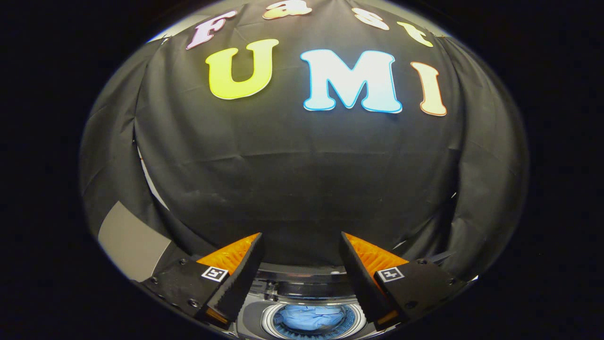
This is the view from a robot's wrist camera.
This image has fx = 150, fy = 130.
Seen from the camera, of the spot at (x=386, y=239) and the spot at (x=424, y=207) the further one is the spot at (x=386, y=239).
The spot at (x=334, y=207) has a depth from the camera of 69.4cm.
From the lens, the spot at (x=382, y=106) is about 45.6cm away.
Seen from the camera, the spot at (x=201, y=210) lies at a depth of 67.9cm.
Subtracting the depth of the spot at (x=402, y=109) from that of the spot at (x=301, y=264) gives 52.1cm.
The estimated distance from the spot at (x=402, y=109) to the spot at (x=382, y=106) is 8.7cm.
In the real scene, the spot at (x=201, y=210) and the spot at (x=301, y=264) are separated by 80.3cm, point to point.
